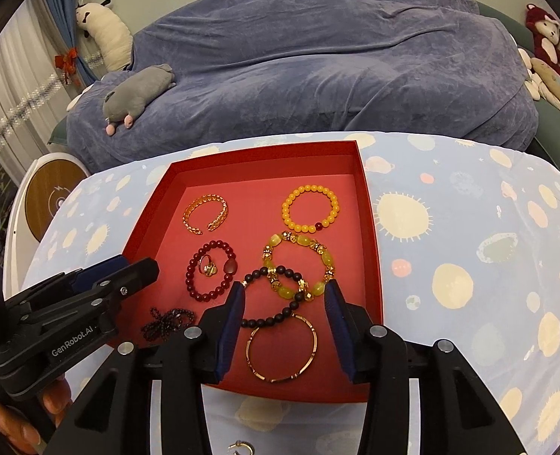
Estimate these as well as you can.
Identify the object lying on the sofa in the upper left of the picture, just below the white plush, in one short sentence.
It is a grey stuffed toy animal.
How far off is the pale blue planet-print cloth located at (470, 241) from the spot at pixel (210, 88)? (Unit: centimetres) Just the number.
97.2
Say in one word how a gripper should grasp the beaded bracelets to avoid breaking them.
Gently
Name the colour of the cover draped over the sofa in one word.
Grey
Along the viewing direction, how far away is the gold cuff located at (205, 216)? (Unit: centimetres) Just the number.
27.6
